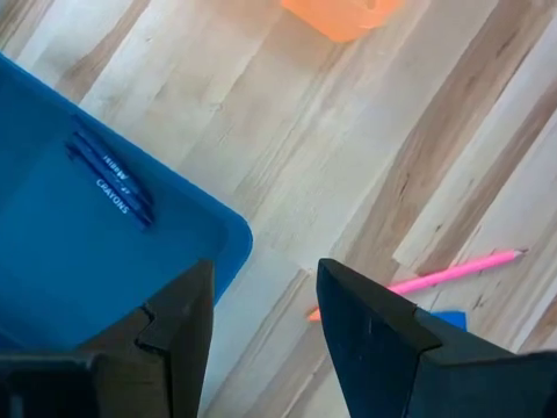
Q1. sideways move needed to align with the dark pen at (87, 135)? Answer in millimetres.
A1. Around 125 mm to the left.

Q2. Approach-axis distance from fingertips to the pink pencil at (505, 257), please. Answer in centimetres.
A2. Estimated 17.5 cm.

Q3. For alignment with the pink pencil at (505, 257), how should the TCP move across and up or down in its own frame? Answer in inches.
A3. Shift 8.1 in to the right and 3.2 in down.

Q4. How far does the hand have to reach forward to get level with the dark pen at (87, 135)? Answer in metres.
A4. 0.190 m forward.

